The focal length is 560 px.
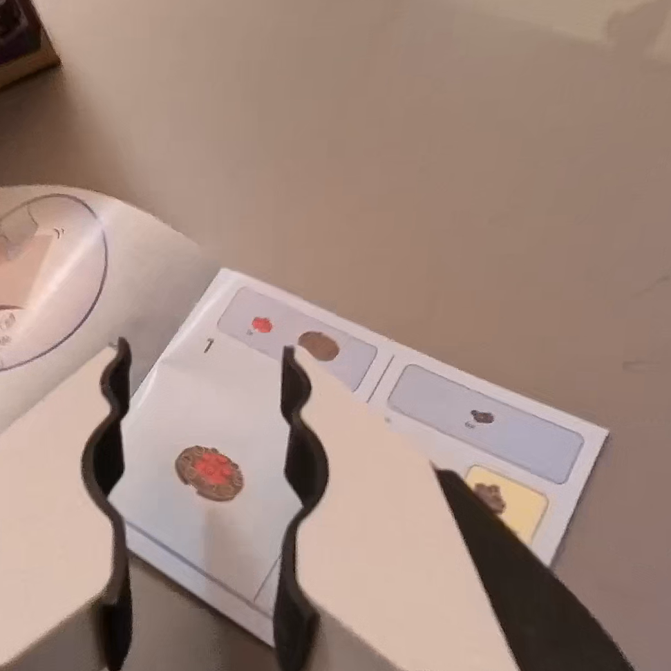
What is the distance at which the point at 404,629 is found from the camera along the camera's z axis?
0.067m

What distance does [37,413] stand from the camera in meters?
0.093

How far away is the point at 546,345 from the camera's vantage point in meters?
0.199

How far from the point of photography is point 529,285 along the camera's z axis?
0.689 ft

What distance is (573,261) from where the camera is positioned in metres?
0.214

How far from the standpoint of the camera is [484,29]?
27.5cm

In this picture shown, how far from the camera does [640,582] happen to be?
0.162 meters

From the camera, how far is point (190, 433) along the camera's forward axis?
0.178 meters

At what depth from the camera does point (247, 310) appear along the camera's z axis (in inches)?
7.96
